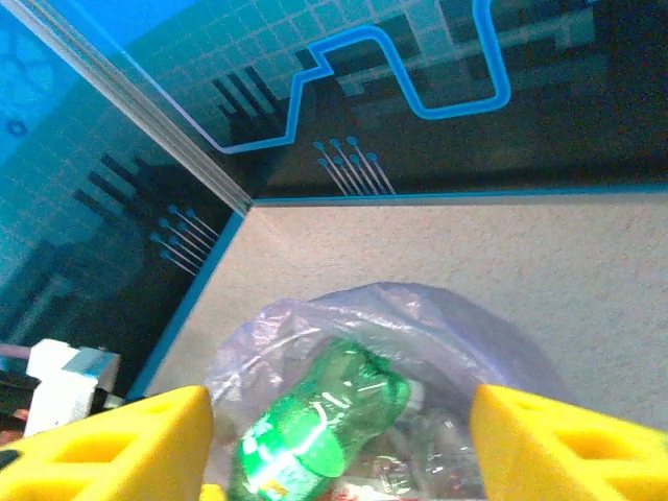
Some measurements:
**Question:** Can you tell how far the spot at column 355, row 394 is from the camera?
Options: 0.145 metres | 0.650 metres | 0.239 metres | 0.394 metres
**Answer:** 0.239 metres

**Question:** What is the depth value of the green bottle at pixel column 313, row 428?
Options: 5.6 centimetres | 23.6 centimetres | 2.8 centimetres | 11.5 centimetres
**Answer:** 23.6 centimetres

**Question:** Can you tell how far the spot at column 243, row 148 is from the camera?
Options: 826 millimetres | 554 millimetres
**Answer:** 826 millimetres

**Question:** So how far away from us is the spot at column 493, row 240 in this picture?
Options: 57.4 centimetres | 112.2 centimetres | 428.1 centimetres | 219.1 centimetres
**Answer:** 57.4 centimetres

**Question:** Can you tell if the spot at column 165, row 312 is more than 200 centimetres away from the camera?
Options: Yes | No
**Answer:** No

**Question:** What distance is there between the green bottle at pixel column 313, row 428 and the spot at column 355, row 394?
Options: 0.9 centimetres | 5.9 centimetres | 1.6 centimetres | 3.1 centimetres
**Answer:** 3.1 centimetres

